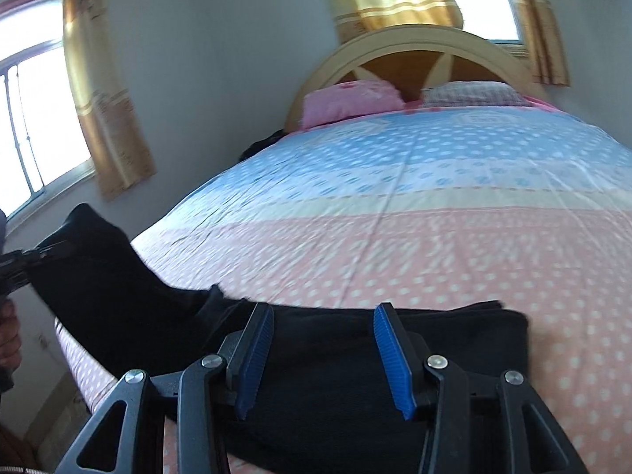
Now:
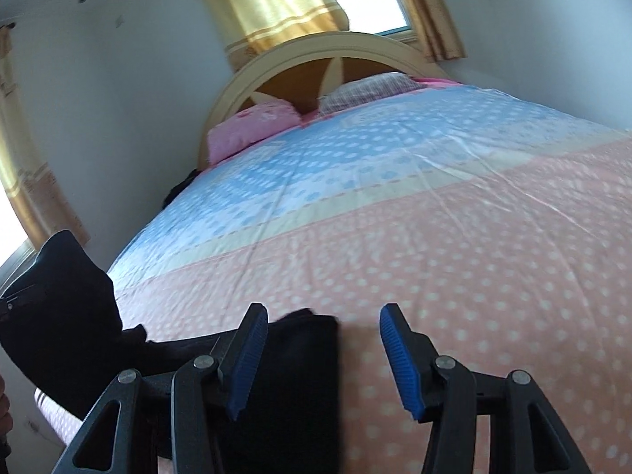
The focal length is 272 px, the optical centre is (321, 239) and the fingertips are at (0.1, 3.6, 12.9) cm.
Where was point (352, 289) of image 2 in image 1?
[519, 289]
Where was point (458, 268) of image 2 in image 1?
[611, 293]
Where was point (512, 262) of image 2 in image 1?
out of view
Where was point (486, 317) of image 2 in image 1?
out of view
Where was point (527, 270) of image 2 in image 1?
out of view
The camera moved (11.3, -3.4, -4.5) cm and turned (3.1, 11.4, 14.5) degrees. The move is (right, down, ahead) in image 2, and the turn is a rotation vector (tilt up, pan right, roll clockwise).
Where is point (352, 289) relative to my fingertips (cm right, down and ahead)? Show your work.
Match in image 1: (519, 289)
Lens distortion: too large to triangulate
Estimated depth: about 26.8 cm
Right of the camera = (x - centre x) * depth / focal length = (352 - 321) * 26.8 / 272 = 3.1 cm
Down from the camera = (y - centre y) * depth / focal length = (289 - 239) * 26.8 / 272 = 4.9 cm
From the fingertips = (right, down, depth) - fingertips = (3.1, 4.9, 26.8) - (0.1, 3.6, 12.9) = (3.0, 1.3, 13.9) cm
Between the fingers? no
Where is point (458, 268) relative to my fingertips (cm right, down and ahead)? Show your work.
Match in image 1: (611, 293)
Lens distortion: too large to triangulate
Estimated depth: about 22.7 cm
Right of the camera: about 12.6 cm
Down from the camera: about 2.8 cm
From the fingertips = (right, down, depth) - fingertips = (12.6, 2.8, 22.7) - (0.1, 3.6, 12.9) = (12.5, -0.8, 9.8) cm
Between the fingers? no
